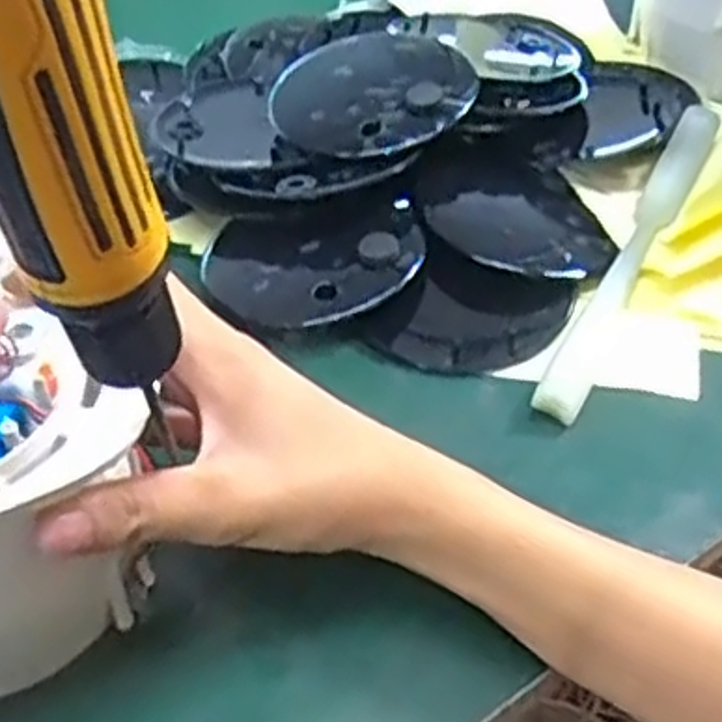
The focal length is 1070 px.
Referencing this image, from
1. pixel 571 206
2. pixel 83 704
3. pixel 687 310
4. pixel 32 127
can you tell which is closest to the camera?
pixel 32 127

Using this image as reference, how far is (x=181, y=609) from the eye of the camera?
370 millimetres

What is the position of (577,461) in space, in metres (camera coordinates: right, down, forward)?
(0.085, 0.039, 0.420)

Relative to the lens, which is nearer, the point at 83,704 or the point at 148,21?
the point at 83,704

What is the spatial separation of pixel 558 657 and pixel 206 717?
0.114 m

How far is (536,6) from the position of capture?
0.658 metres

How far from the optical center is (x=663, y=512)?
0.407 m

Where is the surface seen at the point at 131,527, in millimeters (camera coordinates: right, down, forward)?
(-65, 47, 304)

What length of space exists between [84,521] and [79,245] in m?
0.106

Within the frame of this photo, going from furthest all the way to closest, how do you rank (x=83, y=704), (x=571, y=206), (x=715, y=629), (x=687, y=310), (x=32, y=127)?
(x=571, y=206) → (x=687, y=310) → (x=83, y=704) → (x=715, y=629) → (x=32, y=127)

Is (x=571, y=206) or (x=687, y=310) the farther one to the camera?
(x=571, y=206)

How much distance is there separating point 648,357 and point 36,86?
32.8cm

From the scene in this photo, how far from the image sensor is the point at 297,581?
1.214 feet

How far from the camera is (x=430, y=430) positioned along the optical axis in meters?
0.445

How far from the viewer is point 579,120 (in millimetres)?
562

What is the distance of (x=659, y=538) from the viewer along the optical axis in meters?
0.399

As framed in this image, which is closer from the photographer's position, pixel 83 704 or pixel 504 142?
pixel 83 704

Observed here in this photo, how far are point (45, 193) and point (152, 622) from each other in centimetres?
20.5

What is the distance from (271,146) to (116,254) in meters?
0.308

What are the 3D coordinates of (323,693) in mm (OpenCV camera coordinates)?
(-12, 107, 343)

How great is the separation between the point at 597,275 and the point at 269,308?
0.493ft

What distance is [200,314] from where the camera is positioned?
346 mm

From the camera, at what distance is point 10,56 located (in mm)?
176
